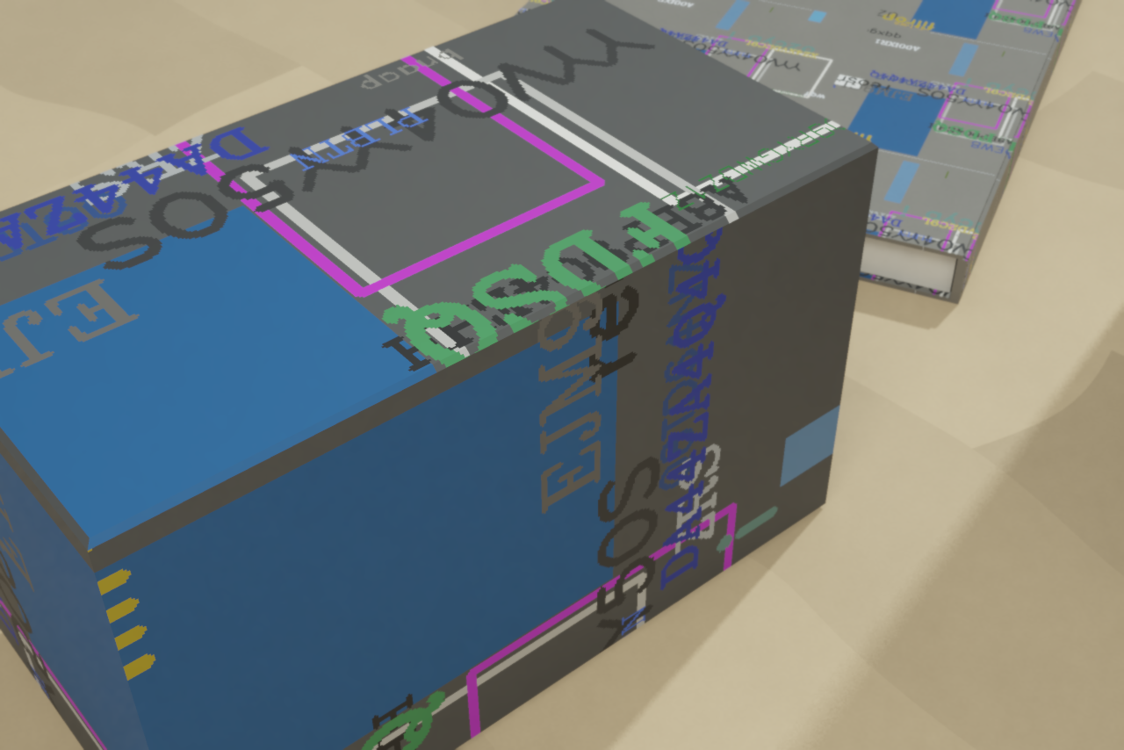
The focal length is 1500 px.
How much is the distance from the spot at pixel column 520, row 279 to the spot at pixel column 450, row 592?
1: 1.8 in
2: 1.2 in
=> 1: 1.8 in
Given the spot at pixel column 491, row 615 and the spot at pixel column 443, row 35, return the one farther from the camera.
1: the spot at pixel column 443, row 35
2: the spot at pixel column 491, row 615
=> 1: the spot at pixel column 443, row 35
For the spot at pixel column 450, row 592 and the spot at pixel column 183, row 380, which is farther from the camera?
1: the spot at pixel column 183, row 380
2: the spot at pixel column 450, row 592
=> 2: the spot at pixel column 450, row 592
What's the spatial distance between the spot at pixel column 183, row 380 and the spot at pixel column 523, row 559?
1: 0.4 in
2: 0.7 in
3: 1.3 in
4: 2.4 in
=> 4: 2.4 in
